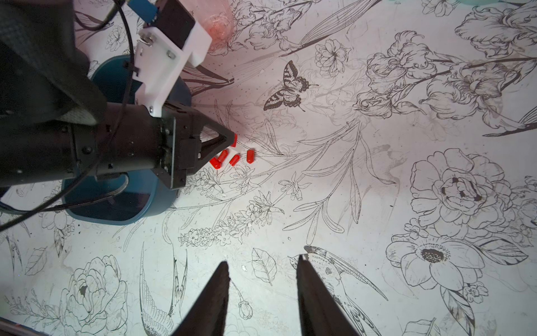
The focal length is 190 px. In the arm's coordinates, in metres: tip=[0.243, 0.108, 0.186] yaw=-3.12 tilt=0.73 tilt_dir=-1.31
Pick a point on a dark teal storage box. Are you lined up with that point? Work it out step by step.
Dark teal storage box: at (116, 203)
Where the gripper would land, going straight down: (291, 236)
Offset right in the picture ≈ -0.300 m
Offset up in the picture ≈ 0.040 m
Picture right, in the arm's axes = (cos(yaw), sin(yaw)) = (cos(-3.12), sin(-3.12)) = (-1.000, -0.022)
Picture up, in the arm's axes = (-sin(yaw), cos(yaw)) = (0.022, -1.000)
Move = offset right × picture right + offset up × picture up = -0.300 × (-1.000, -0.022) + 0.040 × (0.022, -1.000) = (0.301, -0.033) m
Target = tip + move = (0.243, 0.108) + (0.301, -0.033) = (0.544, 0.075) m
Distance to move = √(0.301² + (-0.033)²) = 0.303 m
Lined up (within 0.02 m)? 0.303 ≥ 0.02, so no
